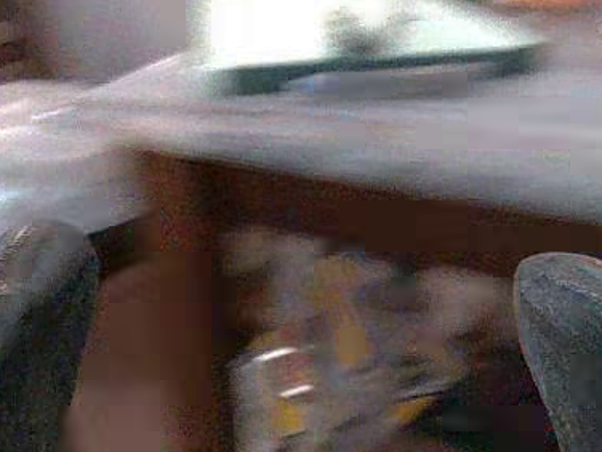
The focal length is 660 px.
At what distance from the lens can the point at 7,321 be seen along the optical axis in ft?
0.229

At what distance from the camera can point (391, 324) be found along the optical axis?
0.980 meters

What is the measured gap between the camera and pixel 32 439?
7.5 centimetres

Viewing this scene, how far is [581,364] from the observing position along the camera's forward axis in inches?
3.30

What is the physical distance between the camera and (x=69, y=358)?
87 mm

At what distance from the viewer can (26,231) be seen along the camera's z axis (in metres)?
0.091

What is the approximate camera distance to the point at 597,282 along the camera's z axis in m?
0.088

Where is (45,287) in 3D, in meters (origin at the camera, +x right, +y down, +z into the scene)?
(-0.031, 0.008, 0.078)

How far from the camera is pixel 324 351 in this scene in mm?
999

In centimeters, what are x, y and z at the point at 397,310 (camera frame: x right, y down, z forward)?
(14.1, 12.4, 96.5)

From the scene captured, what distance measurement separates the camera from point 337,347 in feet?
3.268

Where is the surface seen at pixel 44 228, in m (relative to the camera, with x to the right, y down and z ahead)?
(-0.037, 0.000, 0.092)
